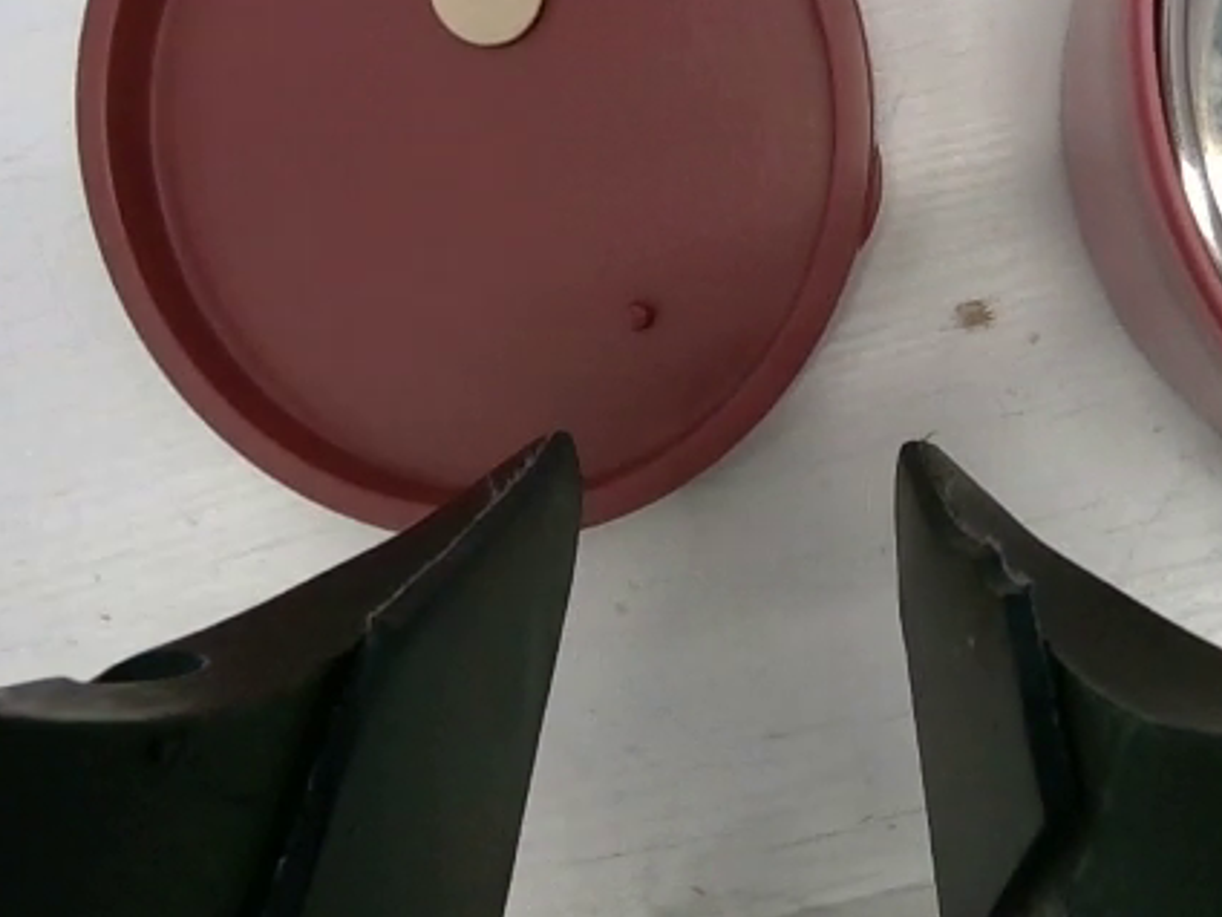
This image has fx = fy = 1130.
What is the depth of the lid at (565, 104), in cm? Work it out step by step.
Real span ≈ 14.3 cm
Edges: (79, 111), (868, 100)
Span in the image = √((868 − 79)² + (111 − 100)²) = 789 px
Distance from the camera = focal length × real span / span in the image = 1130 × 14.3 / 789 = 20.5 cm
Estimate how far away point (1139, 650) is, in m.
0.08
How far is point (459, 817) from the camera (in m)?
0.10
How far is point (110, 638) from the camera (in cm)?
22.4
